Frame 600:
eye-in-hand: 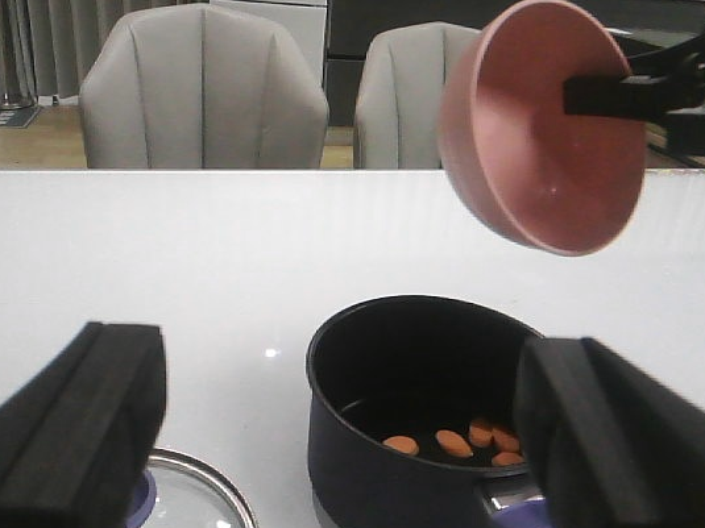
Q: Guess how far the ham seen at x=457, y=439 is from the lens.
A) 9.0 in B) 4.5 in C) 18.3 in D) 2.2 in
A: C
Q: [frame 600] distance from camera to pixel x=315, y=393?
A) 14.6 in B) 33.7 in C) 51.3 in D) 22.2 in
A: A
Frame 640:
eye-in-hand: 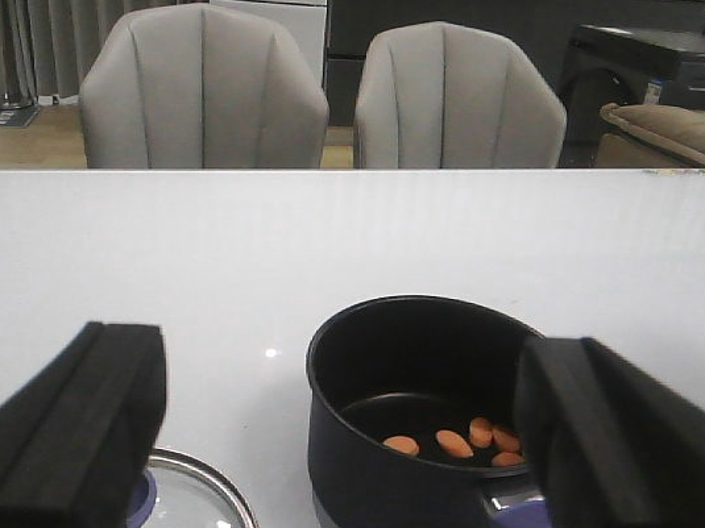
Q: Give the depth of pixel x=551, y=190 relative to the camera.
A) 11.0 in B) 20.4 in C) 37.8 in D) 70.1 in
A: C
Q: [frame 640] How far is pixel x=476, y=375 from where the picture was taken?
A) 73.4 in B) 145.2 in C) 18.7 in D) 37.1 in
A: C
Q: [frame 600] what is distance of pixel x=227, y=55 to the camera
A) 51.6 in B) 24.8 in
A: A
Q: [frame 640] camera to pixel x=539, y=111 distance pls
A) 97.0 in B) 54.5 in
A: B
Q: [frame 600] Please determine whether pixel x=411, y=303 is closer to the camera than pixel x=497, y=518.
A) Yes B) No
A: B
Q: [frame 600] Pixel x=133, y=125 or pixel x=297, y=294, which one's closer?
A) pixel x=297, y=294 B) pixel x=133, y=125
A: A
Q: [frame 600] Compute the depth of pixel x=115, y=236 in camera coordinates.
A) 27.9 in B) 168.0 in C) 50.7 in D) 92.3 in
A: A
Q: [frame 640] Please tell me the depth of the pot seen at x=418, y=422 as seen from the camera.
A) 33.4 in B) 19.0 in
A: B
